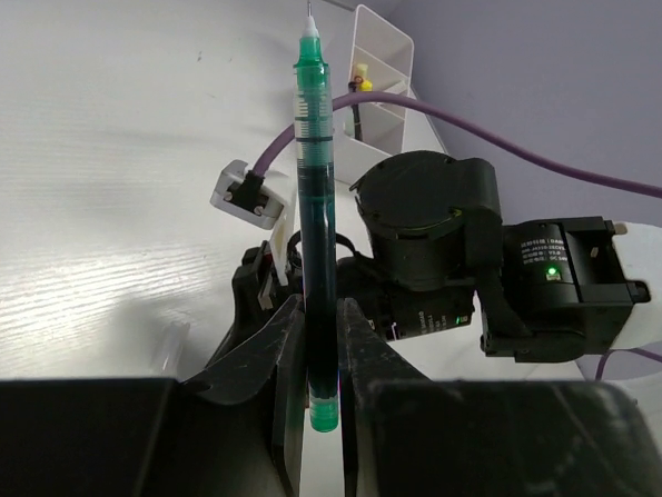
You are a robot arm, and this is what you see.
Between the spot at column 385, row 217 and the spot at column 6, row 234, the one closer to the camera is the spot at column 385, row 217.
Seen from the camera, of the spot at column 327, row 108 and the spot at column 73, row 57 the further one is the spot at column 73, row 57.
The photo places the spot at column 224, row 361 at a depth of 0.089 m.
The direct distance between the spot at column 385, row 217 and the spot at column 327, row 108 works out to 0.106 m.
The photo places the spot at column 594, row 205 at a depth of 0.684 m.
